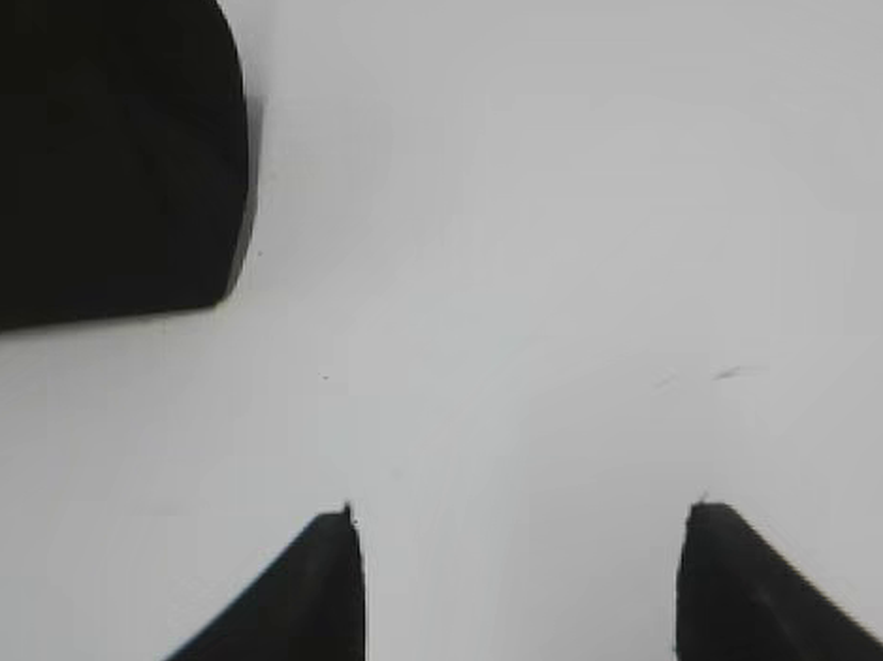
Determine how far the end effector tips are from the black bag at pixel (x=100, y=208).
Around 0.305 metres.
